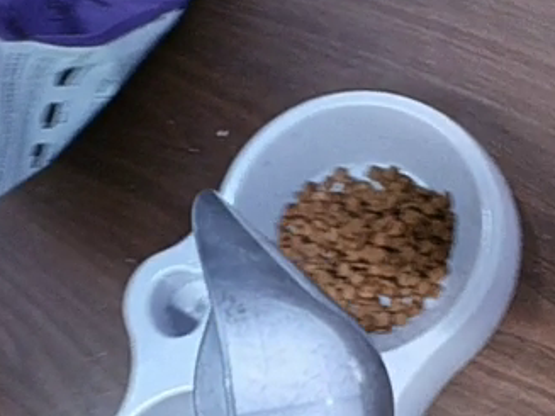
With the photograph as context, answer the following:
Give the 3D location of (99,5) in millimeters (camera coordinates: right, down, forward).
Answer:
(-96, -113, 295)

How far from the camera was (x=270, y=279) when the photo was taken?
0.111 metres

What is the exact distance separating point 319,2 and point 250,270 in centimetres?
30.0

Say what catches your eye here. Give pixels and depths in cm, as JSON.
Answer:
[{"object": "metal scoop", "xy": [292, 372], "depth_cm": 9.7}, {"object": "pet food", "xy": [367, 245], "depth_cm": 29.2}]

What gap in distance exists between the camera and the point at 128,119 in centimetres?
38.6

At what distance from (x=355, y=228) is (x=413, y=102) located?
0.231 feet

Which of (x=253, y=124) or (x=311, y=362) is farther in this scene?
(x=253, y=124)

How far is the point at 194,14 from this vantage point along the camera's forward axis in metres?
0.399

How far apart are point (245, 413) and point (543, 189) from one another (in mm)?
255

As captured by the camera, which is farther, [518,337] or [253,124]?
[253,124]

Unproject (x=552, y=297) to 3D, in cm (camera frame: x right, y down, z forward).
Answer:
(14.3, 4.5, 27.3)

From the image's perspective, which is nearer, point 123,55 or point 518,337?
point 518,337

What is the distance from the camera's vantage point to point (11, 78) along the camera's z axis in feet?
0.817

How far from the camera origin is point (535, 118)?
0.305m

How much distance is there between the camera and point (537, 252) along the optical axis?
0.283 metres

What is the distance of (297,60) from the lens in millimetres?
361

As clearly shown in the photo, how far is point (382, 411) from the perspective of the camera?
0.102 m

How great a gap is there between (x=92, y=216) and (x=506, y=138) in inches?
10.38
